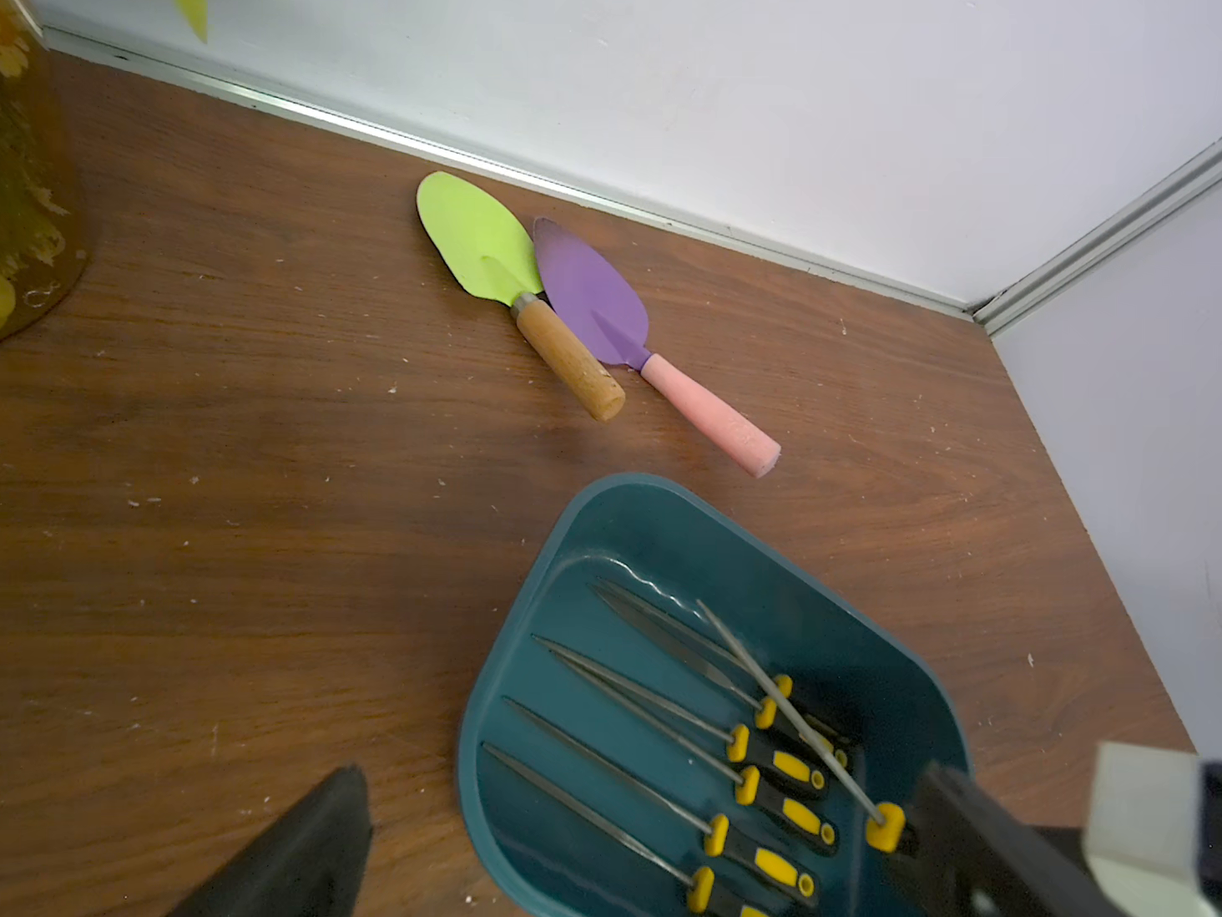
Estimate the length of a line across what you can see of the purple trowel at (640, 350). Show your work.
Actual size ≈ 20.8 cm
Edge pixels: (533, 235), (757, 476)
Apparent size = √((757 - 533)² + (476 - 235)²) = 329 px
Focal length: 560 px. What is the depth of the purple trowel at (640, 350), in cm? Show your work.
Distance = focal length · actual size / apparent size = 560 · 20.8 / 329 = 35.4 cm
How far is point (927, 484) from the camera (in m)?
0.51
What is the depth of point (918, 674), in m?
0.30
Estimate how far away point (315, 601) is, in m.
0.24
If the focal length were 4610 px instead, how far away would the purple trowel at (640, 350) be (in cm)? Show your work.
Distance = focal length · actual size / apparent size = 4610 · 20.8 / 329 = 291.5 cm
